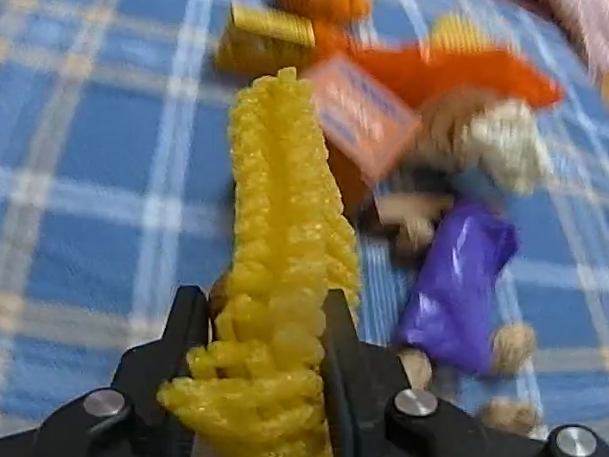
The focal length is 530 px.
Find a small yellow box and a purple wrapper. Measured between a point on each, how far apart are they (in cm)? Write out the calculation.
Small yellow box: pixel (262, 41), depth ≈ 23.6 cm
Purple wrapper: pixel (448, 314), depth ≈ 17.5 cm
Difference across the image ≈ 12.7 cm
Depth difference = 23.6 - 17.5 = 6.1 cm
Straight-line distance = sqrt(difference across the image^2 + depth difference^2) = sqrt(12.7^2 + 6.1^2) = 14.1 cm
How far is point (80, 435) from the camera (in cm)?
6.7
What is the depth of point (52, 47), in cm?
21.8
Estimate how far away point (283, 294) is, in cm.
9.8
